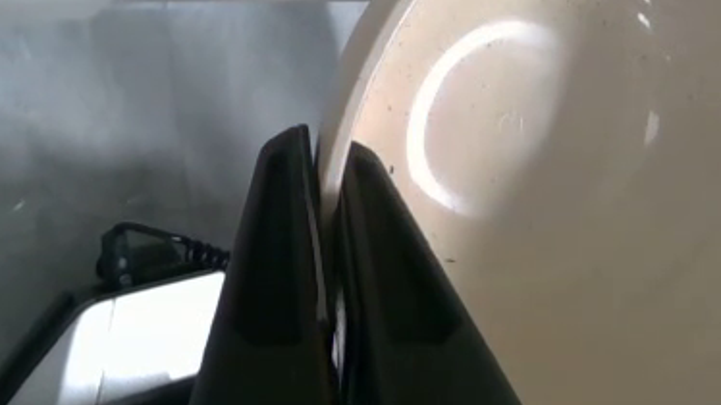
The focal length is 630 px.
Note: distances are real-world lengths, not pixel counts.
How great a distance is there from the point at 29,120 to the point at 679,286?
2.135ft

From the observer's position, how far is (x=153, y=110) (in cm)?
74.3

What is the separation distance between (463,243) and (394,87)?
0.057 meters

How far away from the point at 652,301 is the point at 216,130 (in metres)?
0.666

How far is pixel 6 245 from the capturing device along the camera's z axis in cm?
65.1

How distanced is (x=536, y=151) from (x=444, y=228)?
0.037 metres

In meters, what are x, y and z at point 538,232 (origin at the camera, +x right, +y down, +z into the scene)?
(0.054, 0.009, 0.204)

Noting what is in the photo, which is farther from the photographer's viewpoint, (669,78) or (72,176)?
(72,176)

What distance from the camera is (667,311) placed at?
0.674 ft

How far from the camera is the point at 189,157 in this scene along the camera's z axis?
0.780 m

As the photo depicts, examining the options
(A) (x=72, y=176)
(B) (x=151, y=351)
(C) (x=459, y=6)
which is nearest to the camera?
(C) (x=459, y=6)

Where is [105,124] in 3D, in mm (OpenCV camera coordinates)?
(-300, -92, 706)

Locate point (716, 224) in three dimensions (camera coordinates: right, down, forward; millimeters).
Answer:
(105, 6, 205)

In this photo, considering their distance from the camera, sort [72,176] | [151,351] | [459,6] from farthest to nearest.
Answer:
[72,176]
[151,351]
[459,6]

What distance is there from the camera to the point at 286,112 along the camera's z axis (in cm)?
86.2

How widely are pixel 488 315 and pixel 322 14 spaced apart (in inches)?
29.97

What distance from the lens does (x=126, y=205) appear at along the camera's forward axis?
2.408 ft

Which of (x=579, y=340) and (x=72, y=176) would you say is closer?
(x=579, y=340)

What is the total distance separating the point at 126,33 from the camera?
71.3 centimetres

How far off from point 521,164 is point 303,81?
0.711 m

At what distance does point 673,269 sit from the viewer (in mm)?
208

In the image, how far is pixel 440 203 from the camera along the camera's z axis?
187mm

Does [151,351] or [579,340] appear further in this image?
[151,351]
